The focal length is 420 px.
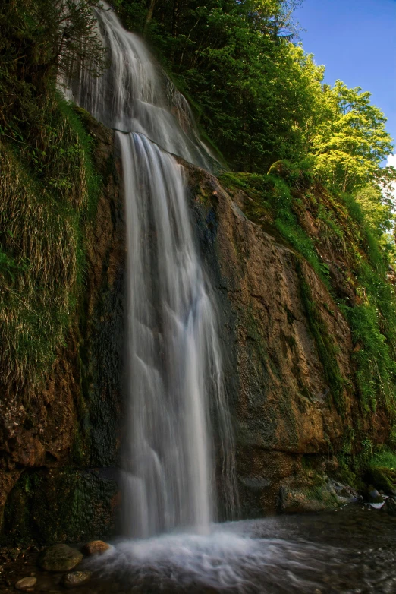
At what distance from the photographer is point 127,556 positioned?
12.9 ft

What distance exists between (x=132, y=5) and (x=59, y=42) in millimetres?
8282

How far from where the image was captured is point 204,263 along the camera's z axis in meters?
6.51

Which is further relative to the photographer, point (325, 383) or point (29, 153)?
point (325, 383)

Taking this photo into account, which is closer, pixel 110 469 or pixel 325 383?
pixel 110 469

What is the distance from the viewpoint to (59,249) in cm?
464

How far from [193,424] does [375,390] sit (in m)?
4.80

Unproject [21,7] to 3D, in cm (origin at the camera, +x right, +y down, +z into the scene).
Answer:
(-203, -333, 488)

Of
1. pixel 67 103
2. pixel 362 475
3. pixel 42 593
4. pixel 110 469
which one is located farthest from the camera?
pixel 362 475

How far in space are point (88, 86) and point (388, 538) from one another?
9.12 meters

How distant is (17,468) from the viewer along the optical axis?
3.95 m

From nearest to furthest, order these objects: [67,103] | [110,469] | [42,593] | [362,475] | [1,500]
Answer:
[42,593]
[1,500]
[110,469]
[67,103]
[362,475]

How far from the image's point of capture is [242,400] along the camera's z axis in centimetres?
587

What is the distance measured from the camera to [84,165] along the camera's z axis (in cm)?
529

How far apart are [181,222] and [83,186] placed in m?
1.80

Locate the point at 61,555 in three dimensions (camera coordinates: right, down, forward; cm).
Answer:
(-120, 226, 370)

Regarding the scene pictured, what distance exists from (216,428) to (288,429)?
48.9 inches

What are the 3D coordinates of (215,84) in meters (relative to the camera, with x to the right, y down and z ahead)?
(0.56, -6.68, 13.35)

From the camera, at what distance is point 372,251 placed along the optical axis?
1214 cm

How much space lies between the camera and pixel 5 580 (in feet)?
10.9

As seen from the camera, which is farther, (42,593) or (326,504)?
(326,504)

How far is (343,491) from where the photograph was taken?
651 centimetres

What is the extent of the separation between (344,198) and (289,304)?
6.46 metres
